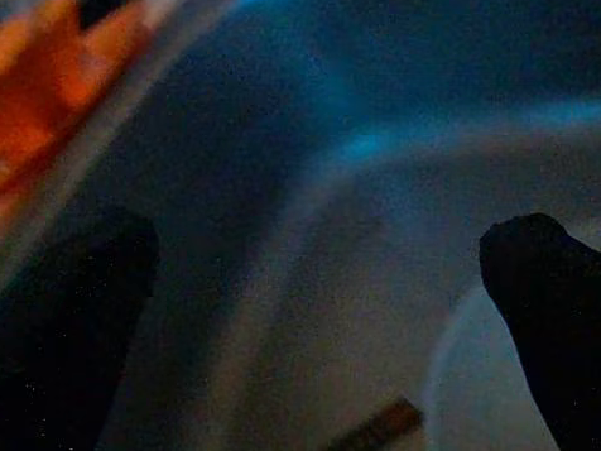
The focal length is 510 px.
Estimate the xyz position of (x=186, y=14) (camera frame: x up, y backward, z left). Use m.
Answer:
(0.165, -0.380, 0.089)

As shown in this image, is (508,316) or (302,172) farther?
(302,172)

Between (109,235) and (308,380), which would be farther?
(308,380)

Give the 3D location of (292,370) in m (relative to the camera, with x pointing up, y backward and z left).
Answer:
(-0.101, -0.361, 0.006)

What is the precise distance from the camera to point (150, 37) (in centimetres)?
38.0

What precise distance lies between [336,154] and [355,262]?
9.4cm

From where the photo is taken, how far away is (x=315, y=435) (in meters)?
0.33

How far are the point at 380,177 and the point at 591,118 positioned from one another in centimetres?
15.3

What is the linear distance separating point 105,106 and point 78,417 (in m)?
0.32

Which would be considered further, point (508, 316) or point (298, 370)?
point (298, 370)

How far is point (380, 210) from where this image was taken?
1.299 ft

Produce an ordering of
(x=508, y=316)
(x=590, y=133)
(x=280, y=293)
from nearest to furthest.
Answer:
(x=508, y=316)
(x=590, y=133)
(x=280, y=293)

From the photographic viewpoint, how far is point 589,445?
0.242 feet

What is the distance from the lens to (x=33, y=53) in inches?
13.17

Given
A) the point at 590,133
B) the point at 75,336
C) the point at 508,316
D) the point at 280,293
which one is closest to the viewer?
the point at 75,336

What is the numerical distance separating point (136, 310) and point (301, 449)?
0.27m

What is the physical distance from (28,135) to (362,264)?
10.91 inches

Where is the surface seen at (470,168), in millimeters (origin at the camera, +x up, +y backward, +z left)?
(42, -366, -124)

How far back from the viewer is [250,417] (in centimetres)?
35.2

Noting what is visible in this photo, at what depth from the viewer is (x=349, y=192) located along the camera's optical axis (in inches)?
16.41

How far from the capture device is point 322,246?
40.6cm

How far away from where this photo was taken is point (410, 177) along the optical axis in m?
0.39
